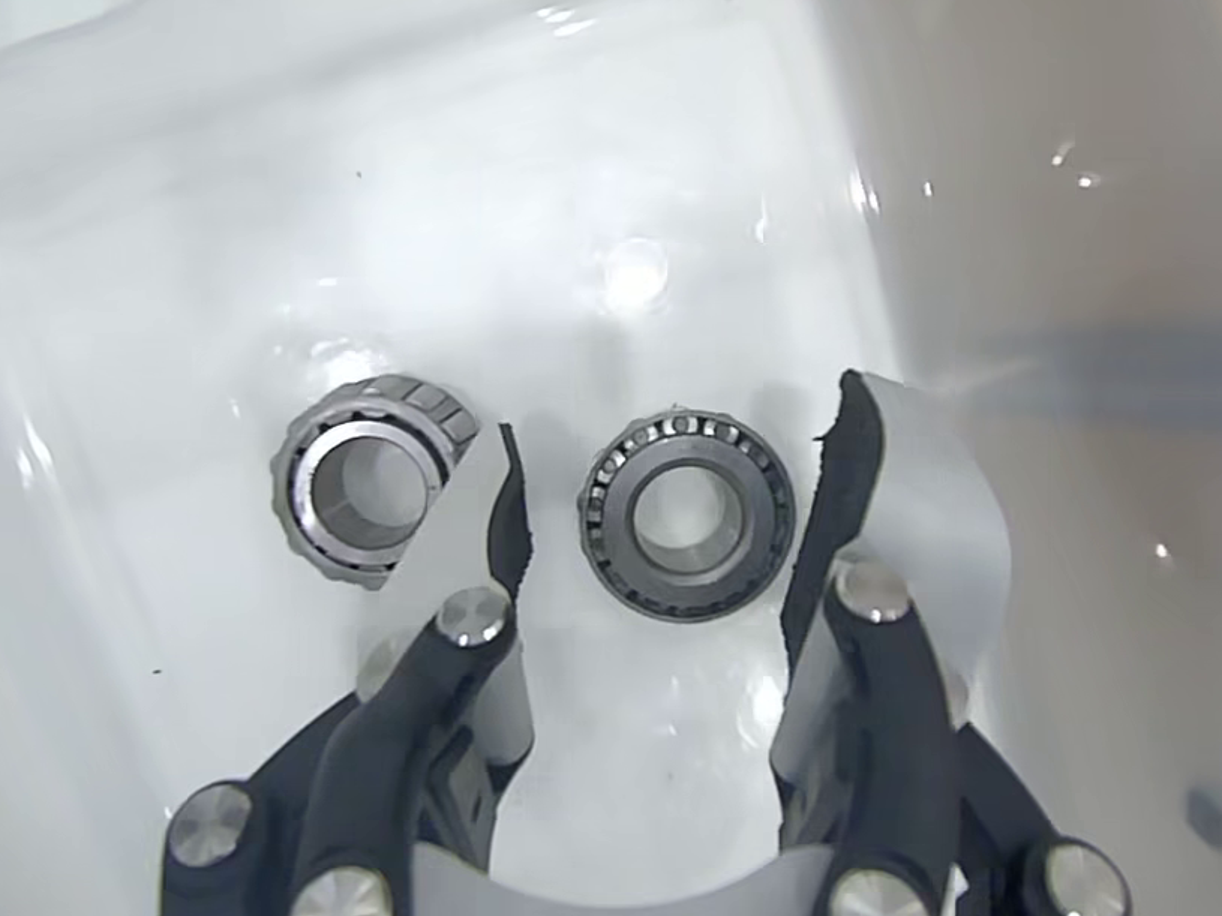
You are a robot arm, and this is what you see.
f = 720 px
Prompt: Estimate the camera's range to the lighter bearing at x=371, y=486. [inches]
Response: 5.2 inches

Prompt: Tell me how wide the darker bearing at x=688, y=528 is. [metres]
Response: 0.039 metres

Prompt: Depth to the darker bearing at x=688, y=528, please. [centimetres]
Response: 13.2 centimetres

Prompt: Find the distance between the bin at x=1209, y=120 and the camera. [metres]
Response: 0.066 metres

